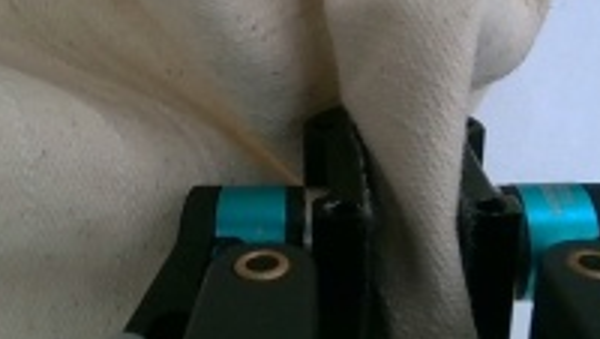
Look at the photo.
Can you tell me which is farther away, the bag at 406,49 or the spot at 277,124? the spot at 277,124
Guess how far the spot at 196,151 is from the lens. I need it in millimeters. around 124 millimeters
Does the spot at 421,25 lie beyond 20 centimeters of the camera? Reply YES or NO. NO
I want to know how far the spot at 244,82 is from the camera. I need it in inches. around 4.4 inches
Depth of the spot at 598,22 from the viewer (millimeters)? around 180 millimeters
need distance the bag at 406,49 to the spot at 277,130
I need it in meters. around 0.039 meters
